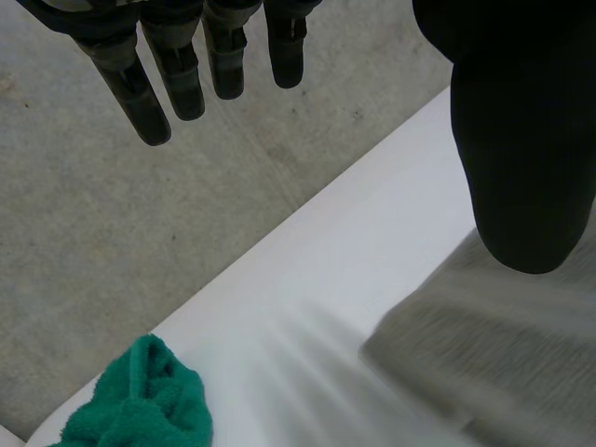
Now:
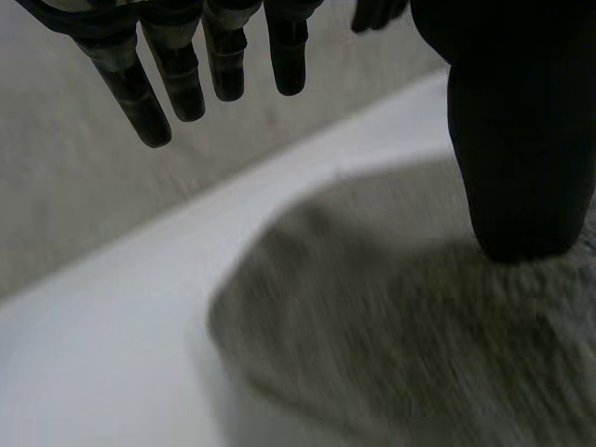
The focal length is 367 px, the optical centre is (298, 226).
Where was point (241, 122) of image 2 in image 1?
[324, 105]
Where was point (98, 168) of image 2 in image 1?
[206, 171]
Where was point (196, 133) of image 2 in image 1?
[286, 123]
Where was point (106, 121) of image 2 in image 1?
[207, 125]
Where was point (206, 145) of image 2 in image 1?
[296, 133]
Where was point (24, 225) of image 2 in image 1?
[153, 235]
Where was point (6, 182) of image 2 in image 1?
[134, 197]
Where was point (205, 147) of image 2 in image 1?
[295, 135]
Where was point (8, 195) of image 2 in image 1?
[137, 208]
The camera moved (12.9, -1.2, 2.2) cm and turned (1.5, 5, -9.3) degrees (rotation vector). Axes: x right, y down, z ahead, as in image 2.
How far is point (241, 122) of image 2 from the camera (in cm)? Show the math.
Same point in image 1: (324, 105)
Lens distortion: small
Corrected for the turn = (324, 105) rotated by (-1.5, -5, 9.3) degrees = (310, 119)
Shift in x = 310 − 241 = 69 px
Pixels from centre = 310 − 298 = 12 px
Depth = (focal length × move right − pixels from centre × move ahead) / shift = (367 × 12.9 − 12 × 2.2) / 69 = (4734.3 − 26.4) / 69 = 4707.9 / 69 = 68.2 cm
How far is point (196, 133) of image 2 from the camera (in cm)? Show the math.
Same point in image 1: (286, 123)
Lens distortion: small
Corrected for the turn = (286, 123) rotated by (-1.5, -5, 9.3) degrees = (270, 130)
Shift in x = 270 − 196 = 74 px
Pixels from centre = 270 − 298 = -28 px
Depth = (focal length × move right − pixels from centre × move ahead) / shift = (367 × 12.9 − (-28) × 2.2) / 74 = (4734.3 − (-61.6)) / 74 = 4795.9 / 74 = 64.8 cm
